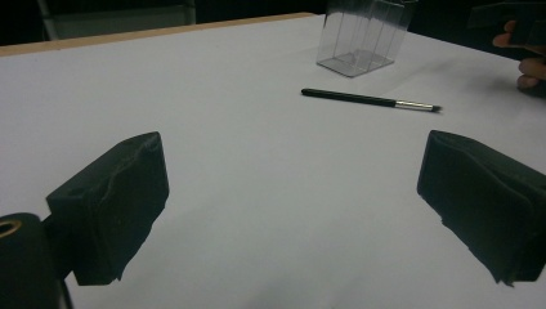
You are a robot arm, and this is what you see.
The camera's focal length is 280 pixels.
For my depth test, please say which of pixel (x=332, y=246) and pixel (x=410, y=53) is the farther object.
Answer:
Pixel (x=410, y=53)
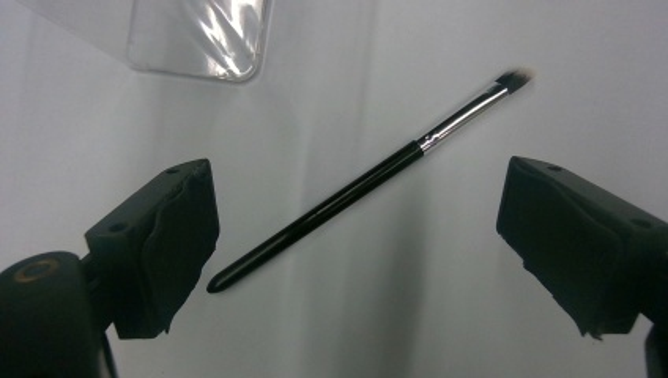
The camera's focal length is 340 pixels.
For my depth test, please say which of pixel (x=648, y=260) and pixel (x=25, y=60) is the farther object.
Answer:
Pixel (x=25, y=60)
